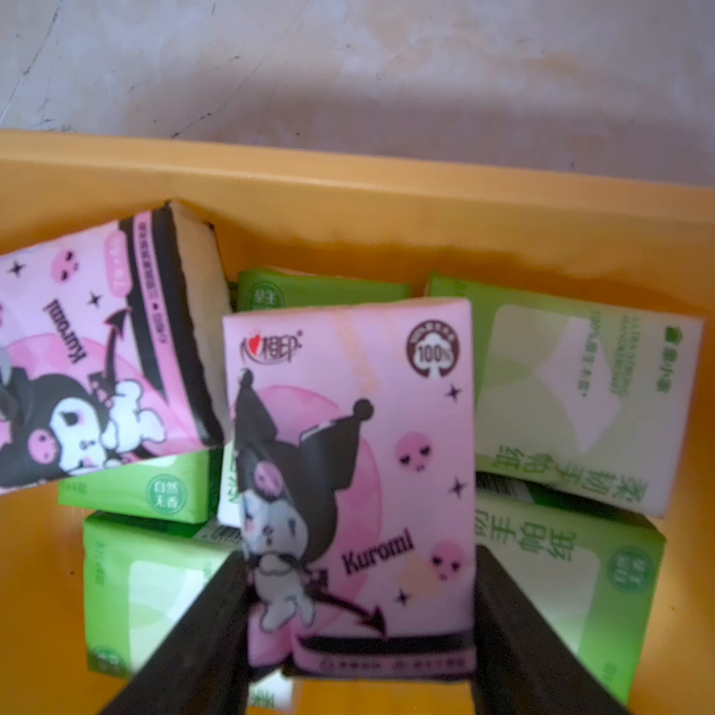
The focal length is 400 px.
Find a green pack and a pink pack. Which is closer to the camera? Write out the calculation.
Green pack: pixel (154, 562), depth ≈ 12.3 cm
Pink pack: pixel (348, 383), depth ≈ 7.7 cm
Depths: 7.7 < 12.3
Closer: pink pack
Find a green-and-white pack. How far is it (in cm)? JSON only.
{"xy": [583, 370], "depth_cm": 10.0}
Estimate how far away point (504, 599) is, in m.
0.08
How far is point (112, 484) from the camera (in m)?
0.12
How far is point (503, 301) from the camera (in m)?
0.10
